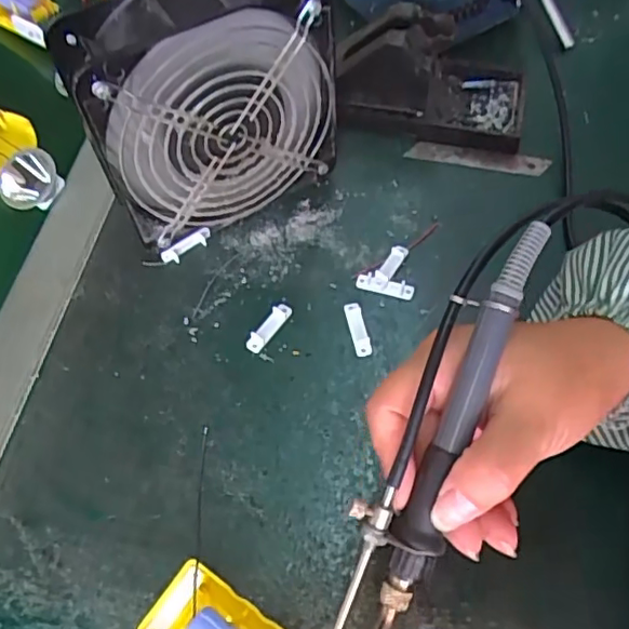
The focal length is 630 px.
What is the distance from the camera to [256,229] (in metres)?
0.44

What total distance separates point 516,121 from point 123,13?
287mm

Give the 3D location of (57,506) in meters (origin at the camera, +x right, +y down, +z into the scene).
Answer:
(-0.140, 0.105, 0.343)

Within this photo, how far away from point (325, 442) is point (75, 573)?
147mm

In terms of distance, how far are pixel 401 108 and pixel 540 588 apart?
33.4cm

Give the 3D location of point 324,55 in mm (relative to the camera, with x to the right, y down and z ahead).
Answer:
(6, -154, 374)

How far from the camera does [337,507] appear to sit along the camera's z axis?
0.34 meters

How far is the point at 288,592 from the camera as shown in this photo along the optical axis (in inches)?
12.42

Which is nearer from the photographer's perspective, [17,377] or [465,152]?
[17,377]

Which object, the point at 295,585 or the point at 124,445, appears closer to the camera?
the point at 295,585

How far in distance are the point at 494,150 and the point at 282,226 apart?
0.17 m

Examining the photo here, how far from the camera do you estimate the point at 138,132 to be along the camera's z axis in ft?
1.12

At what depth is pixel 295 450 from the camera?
0.35 metres

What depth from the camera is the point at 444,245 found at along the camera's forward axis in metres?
0.42

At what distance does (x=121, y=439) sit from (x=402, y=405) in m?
0.19

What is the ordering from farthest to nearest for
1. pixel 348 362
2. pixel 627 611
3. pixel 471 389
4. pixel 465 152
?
pixel 465 152, pixel 348 362, pixel 627 611, pixel 471 389

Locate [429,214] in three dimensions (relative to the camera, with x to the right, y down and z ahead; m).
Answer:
(0.080, -0.069, 0.437)

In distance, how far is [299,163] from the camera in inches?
16.79

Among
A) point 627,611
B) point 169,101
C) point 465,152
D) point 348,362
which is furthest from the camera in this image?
point 465,152

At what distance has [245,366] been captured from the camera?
0.38 meters

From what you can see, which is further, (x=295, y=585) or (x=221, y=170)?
(x=221, y=170)

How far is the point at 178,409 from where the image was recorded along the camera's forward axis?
0.37 m
